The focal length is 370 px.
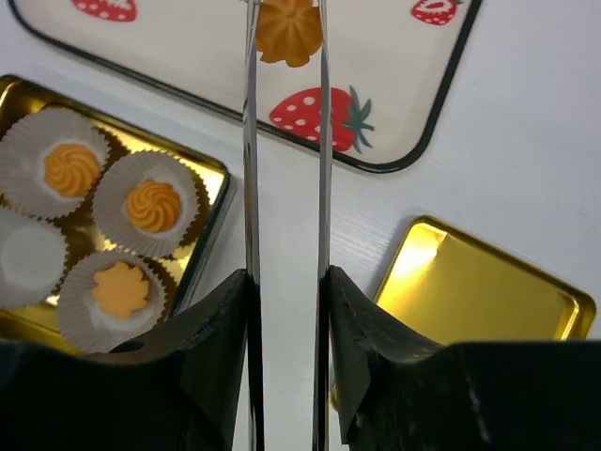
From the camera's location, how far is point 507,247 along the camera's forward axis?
1.005 ft

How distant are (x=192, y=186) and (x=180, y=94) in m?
0.079

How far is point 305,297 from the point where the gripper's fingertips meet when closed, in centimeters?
15.8

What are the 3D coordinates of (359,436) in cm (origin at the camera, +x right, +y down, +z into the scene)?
(1.2, 4.3, 7.7)

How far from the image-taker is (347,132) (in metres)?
0.304

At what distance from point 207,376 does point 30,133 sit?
0.288m

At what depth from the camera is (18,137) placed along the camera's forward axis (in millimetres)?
273

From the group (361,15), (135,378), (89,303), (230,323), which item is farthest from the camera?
(361,15)

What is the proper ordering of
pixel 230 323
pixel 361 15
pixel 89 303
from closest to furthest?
pixel 230 323
pixel 89 303
pixel 361 15

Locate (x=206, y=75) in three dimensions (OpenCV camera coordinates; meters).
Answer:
(-0.079, -0.125, 0.303)

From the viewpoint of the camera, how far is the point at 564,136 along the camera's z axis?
0.311 metres

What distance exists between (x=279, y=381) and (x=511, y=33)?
350mm

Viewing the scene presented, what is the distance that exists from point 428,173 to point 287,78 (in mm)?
140

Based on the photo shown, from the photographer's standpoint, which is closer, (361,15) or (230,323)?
(230,323)

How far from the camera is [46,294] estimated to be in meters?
0.268

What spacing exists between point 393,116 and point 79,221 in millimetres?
262

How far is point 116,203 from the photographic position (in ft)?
0.934

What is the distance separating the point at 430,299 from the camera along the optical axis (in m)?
0.302

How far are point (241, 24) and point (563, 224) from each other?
12.45 inches

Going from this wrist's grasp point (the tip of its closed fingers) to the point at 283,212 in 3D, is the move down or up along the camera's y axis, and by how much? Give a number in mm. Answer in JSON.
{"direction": "up", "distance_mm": 32}

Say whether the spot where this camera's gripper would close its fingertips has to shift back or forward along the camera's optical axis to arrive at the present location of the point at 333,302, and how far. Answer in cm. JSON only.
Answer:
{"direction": "back", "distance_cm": 3.4}

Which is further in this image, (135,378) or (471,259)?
(471,259)

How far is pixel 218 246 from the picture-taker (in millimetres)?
302

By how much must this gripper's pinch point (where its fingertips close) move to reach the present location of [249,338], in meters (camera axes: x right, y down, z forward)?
(-0.014, 0.022, -0.012)

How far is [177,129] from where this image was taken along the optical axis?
30.4 centimetres

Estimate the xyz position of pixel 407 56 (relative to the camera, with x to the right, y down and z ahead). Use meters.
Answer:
(0.087, -0.142, 0.307)

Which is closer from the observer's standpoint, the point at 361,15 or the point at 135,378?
the point at 135,378
